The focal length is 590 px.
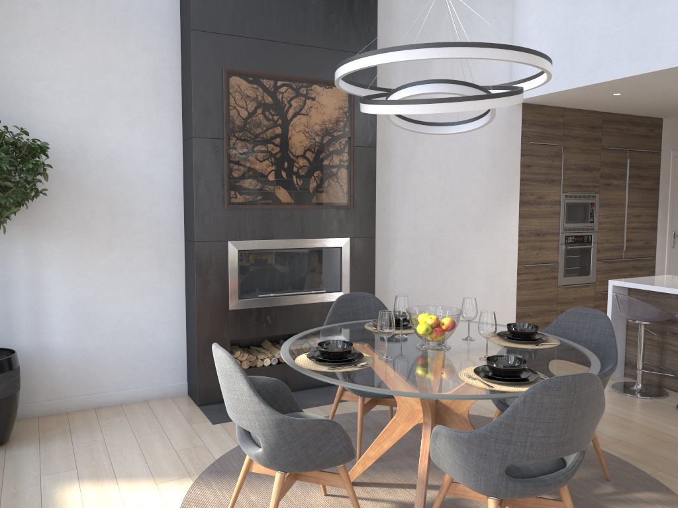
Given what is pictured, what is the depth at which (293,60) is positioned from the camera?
4.41 metres

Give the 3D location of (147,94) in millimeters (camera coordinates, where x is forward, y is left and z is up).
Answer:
(4250, 1387, 1153)

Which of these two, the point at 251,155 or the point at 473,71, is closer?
the point at 251,155

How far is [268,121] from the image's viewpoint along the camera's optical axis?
14.2 feet

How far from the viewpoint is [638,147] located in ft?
22.3

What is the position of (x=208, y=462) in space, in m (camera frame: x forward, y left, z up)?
(3.36, 0.75, -1.19)

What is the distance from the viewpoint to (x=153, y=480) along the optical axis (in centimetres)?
314

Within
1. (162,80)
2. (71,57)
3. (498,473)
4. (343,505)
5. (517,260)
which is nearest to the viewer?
(498,473)

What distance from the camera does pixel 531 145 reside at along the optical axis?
19.7ft

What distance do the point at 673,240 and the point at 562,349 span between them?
5.34 metres

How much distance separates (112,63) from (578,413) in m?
3.71

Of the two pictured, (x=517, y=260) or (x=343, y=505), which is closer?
(x=343, y=505)

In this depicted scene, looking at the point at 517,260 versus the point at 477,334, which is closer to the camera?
the point at 477,334

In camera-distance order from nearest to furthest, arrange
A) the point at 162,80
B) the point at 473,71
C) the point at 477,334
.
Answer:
the point at 477,334, the point at 162,80, the point at 473,71

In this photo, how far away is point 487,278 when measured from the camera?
5.88 metres

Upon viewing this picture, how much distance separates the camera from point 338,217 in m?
4.69

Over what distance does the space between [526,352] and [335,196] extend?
2.26m

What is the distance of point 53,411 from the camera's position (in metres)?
4.11

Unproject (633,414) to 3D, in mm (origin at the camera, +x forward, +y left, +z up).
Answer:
(4154, -2087, -1136)

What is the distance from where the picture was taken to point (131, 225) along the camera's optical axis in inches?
168

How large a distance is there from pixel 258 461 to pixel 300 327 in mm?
2229

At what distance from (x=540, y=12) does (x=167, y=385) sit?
466 cm

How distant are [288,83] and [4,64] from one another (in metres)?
1.89
